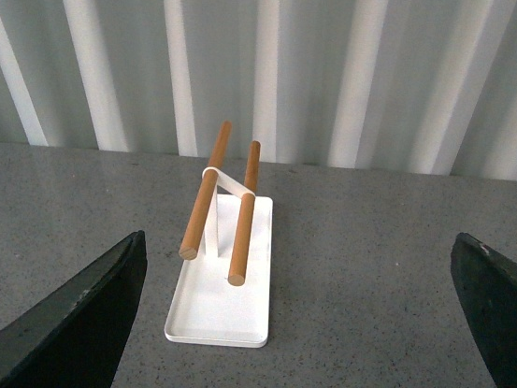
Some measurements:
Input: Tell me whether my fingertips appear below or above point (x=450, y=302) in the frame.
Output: above
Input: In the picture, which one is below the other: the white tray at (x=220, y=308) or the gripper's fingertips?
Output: the white tray at (x=220, y=308)
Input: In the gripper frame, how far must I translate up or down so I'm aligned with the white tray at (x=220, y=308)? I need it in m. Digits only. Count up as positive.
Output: -0.266
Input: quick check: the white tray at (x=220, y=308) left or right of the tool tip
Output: left
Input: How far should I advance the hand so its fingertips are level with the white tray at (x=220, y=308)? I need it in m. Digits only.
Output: 0.198
